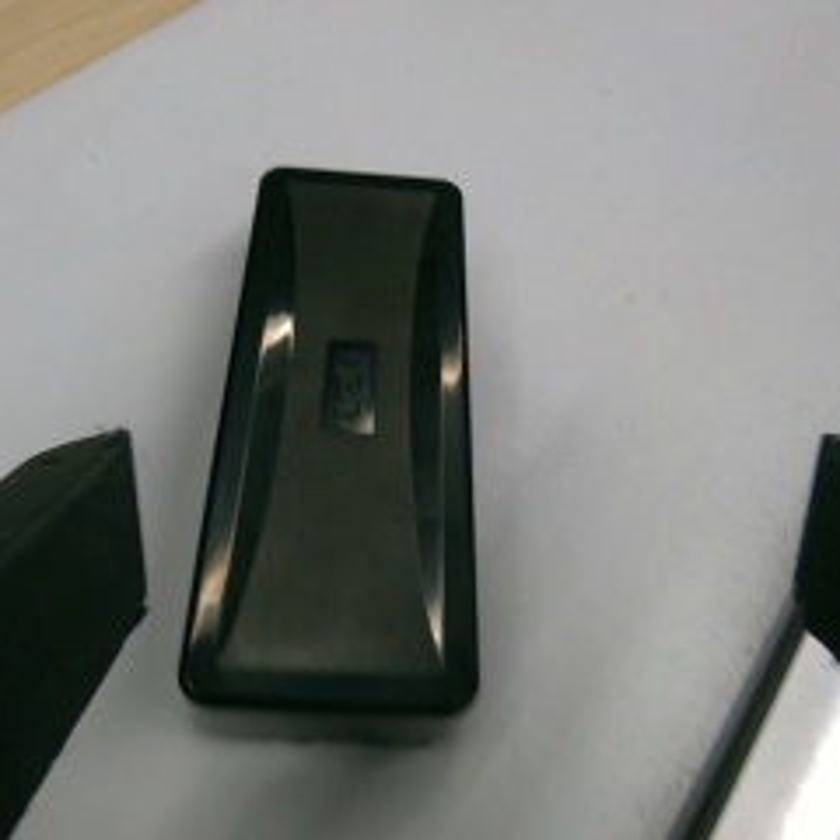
Give the pixel coordinates of a black eraser. Answer in JSON.

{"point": [337, 435]}

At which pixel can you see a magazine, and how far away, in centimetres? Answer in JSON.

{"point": null, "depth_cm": null}

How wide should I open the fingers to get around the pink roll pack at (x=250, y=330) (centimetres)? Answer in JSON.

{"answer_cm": null}

